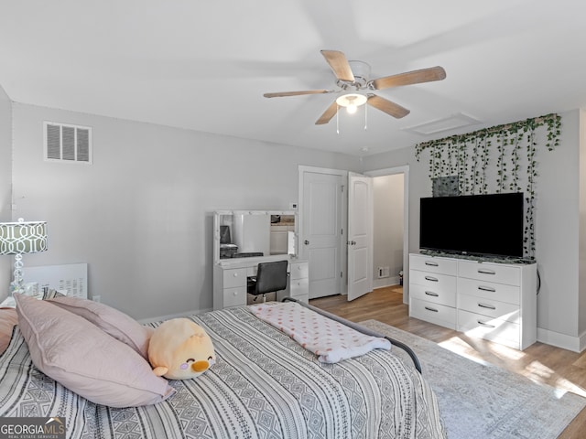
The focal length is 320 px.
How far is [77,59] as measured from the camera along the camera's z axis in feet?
7.38

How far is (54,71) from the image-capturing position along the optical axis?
2441mm

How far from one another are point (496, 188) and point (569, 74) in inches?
65.1

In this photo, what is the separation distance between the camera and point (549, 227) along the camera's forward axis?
3424 millimetres

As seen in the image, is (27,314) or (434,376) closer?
(27,314)

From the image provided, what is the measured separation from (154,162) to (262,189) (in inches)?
59.1

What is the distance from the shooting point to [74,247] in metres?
3.37

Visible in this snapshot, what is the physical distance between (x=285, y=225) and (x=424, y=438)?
3367mm

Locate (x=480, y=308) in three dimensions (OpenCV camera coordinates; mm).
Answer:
(2121, 1011, 3578)

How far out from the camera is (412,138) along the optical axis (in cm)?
441

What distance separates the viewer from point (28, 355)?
113 cm

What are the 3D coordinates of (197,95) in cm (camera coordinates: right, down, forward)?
(-88, -114, 290)

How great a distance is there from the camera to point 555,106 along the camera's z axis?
10.2 feet

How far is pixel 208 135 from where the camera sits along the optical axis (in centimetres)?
418

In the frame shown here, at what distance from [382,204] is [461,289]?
2.76 metres

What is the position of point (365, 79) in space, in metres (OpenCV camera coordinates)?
(0.54, -1.04, 2.33)

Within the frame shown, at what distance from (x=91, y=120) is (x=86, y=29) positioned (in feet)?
5.90

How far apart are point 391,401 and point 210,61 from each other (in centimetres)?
239

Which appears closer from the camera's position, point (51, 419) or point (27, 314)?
point (51, 419)

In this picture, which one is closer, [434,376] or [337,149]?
[434,376]

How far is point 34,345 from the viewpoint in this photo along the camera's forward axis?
3.53ft

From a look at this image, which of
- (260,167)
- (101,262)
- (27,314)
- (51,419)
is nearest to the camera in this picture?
(51,419)

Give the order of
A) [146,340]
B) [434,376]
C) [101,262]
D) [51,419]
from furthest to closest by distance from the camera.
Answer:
1. [101,262]
2. [434,376]
3. [146,340]
4. [51,419]
